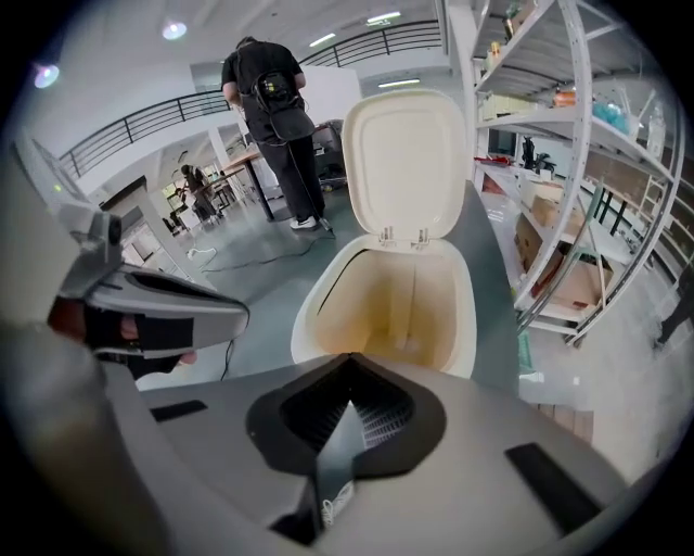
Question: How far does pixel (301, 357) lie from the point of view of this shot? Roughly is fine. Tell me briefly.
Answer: Pixel (301, 357) appears at a camera distance of 172 millimeters.

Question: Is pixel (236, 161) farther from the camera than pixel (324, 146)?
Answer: no

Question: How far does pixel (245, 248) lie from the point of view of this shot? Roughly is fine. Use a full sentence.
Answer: The estimated depth of pixel (245, 248) from the camera is 1377 millimeters.

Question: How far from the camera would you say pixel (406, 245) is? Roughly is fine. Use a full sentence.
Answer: Relative to the camera, pixel (406, 245) sits at a depth of 280 millimeters.

